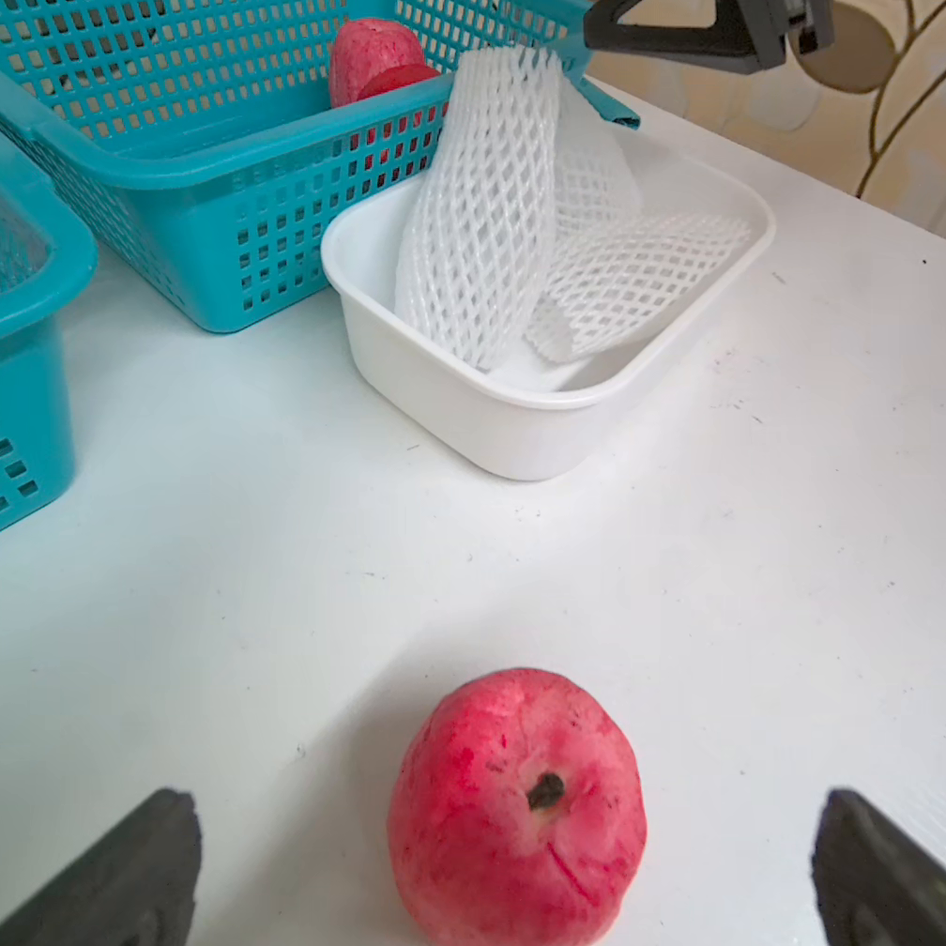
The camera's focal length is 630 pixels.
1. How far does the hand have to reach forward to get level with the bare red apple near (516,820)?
About 3.5cm
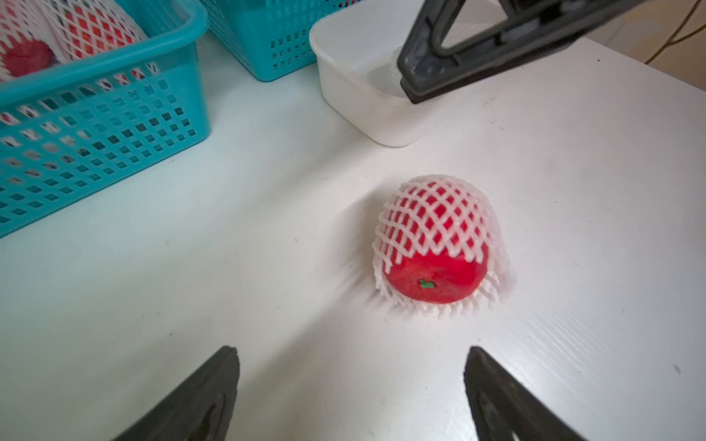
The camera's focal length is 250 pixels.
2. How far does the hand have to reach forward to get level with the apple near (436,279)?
About 5.3cm
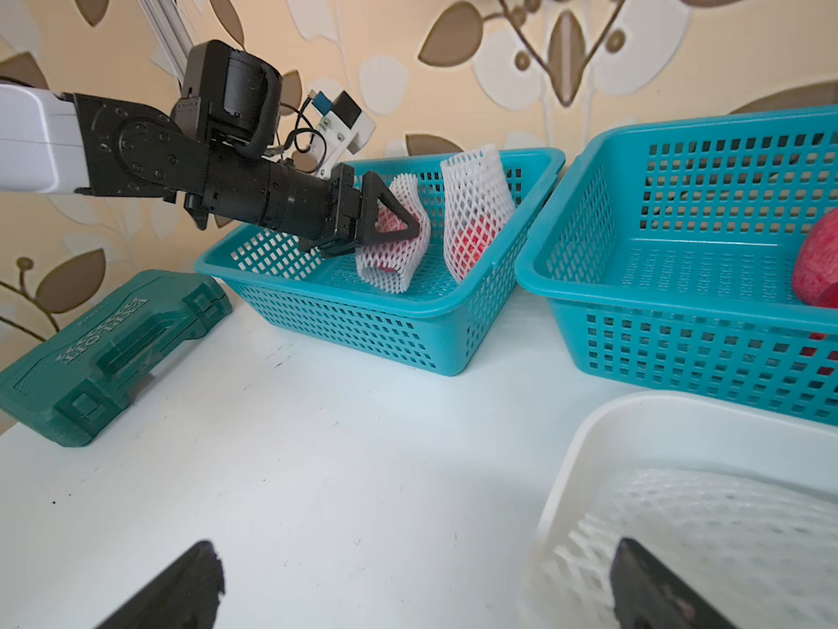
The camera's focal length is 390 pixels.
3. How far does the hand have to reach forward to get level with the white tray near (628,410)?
About 12.8cm
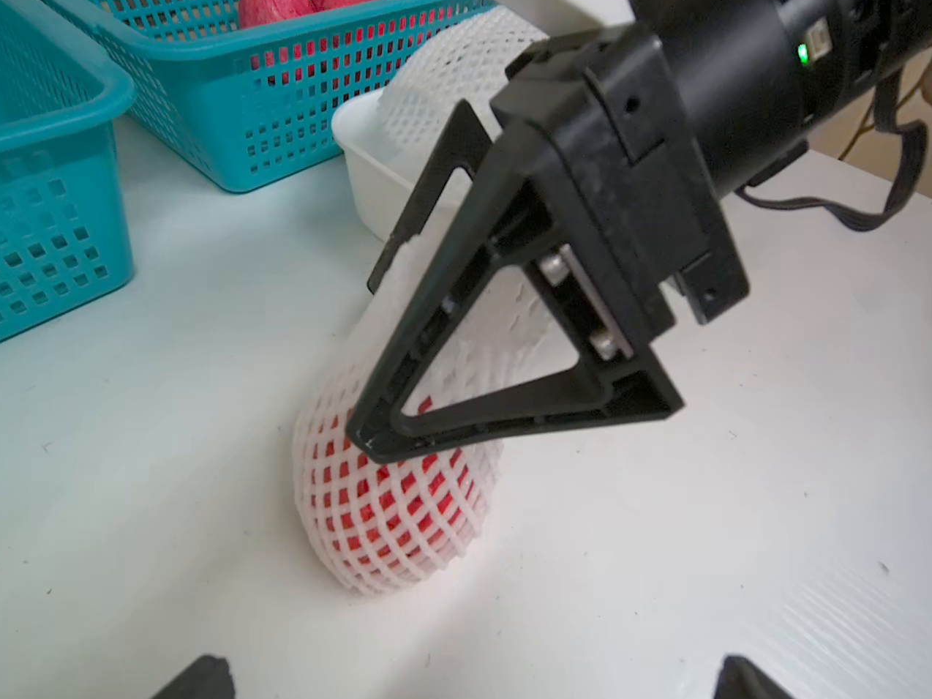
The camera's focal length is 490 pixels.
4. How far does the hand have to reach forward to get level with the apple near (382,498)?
About 7.9cm
